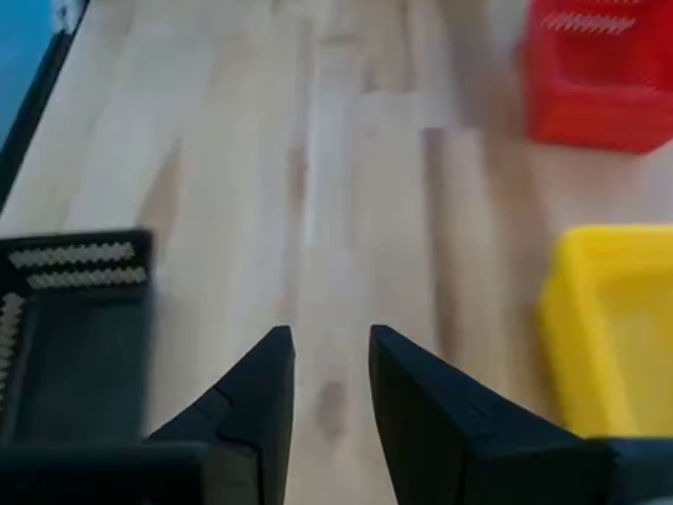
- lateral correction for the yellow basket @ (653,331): right
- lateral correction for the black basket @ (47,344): left
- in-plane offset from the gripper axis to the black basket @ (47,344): left: 16.3cm, down: 9.6cm
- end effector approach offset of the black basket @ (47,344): 16.5cm
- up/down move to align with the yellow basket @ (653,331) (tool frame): down: 8.5cm
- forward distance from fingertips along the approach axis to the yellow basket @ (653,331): 16.3cm
